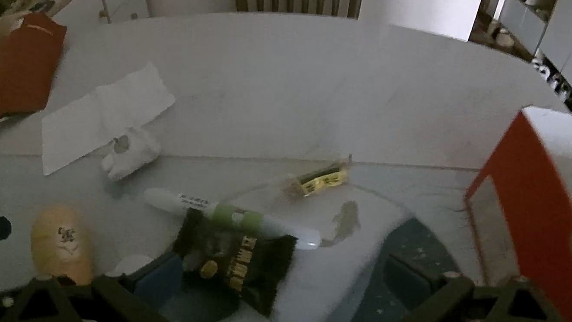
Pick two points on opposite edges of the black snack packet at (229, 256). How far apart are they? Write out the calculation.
Real span ~ 7.9 cm
Opposite edges: (178, 235), (283, 278)
Apparent span = sqrt((283 - 178)**2 + (278 - 235)**2) = 113 px
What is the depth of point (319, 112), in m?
0.322
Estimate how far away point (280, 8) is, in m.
1.052
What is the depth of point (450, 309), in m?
0.070
